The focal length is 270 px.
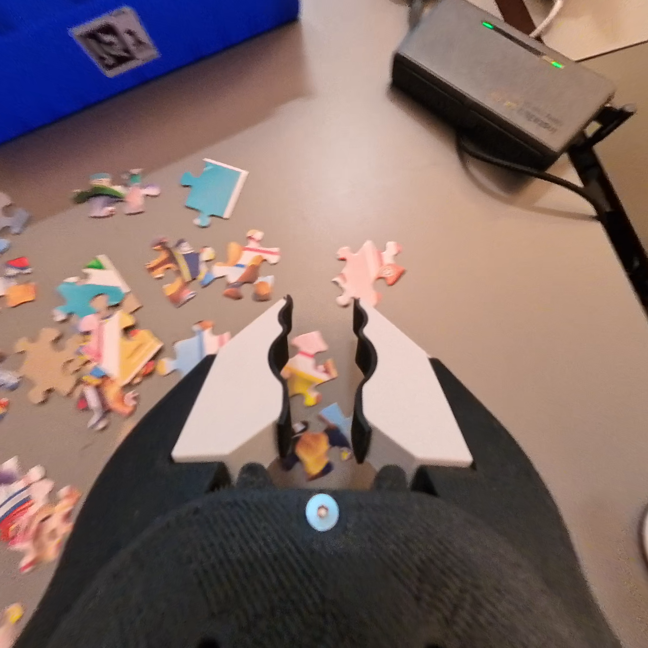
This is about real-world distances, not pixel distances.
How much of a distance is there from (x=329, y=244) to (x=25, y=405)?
0.751 ft

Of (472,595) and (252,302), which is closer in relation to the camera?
(472,595)

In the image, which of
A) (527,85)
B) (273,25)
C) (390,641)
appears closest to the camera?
(390,641)

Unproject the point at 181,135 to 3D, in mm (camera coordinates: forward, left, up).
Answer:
(203, 107, 141)

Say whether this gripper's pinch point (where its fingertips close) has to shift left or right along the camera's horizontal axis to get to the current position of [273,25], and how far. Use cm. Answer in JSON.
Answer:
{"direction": "left", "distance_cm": 3.9}

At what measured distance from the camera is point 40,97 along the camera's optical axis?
0.189 m

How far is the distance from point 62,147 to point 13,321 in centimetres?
13.2

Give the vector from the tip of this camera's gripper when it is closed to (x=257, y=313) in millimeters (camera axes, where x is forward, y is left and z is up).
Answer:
(31, 45, -7)

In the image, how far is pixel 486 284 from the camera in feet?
0.599

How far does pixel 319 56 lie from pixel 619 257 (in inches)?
10.35

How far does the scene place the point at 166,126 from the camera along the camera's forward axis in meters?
0.205

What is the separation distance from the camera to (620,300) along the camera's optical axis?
0.585 feet

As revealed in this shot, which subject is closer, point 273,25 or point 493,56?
point 493,56

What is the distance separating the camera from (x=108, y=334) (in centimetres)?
18.0

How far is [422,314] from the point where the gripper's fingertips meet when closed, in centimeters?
7.2

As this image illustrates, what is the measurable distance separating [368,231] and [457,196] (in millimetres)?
68

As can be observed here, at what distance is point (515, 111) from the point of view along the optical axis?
0.554ft

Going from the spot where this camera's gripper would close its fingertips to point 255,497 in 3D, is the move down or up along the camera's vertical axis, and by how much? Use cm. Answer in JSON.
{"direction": "down", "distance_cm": 4.7}

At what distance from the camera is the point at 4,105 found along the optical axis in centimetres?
18.4

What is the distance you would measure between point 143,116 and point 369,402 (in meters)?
0.267

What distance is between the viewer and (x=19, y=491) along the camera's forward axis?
0.560 ft

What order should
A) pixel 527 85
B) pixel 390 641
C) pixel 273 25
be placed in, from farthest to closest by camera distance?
1. pixel 273 25
2. pixel 527 85
3. pixel 390 641

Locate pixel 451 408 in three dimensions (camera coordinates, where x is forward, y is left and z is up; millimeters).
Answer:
(74, -35, -23)

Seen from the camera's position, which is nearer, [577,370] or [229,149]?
[577,370]

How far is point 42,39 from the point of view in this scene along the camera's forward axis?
16.3 centimetres

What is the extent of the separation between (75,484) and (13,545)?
49 millimetres

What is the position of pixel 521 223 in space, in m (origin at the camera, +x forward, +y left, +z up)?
(0.188, -0.136, 0.069)
